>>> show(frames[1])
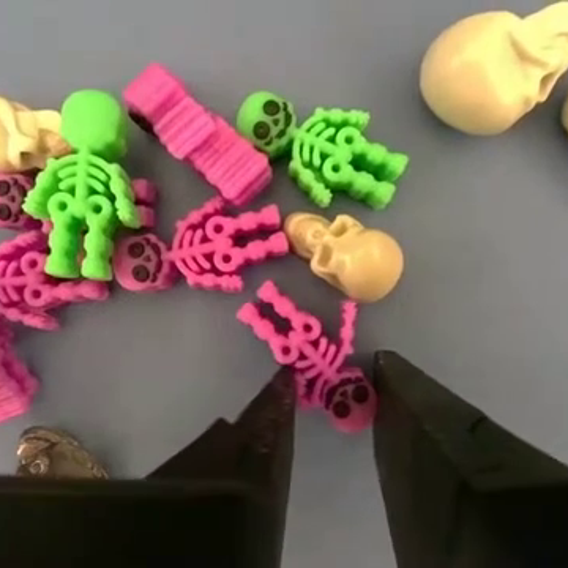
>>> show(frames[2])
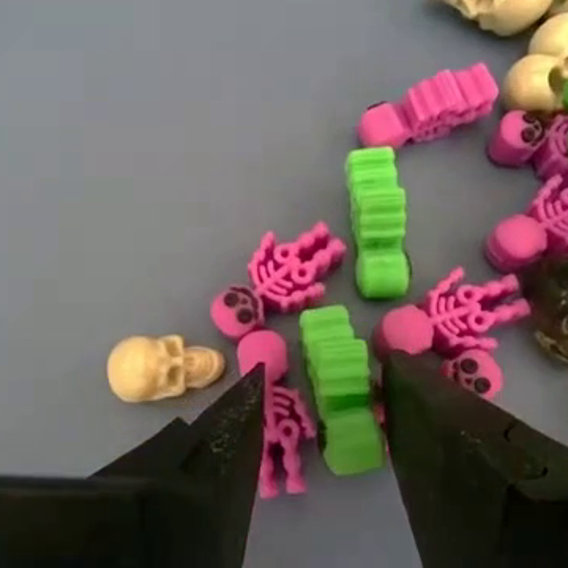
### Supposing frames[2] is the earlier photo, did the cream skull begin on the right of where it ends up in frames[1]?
no

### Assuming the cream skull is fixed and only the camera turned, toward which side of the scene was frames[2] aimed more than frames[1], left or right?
right

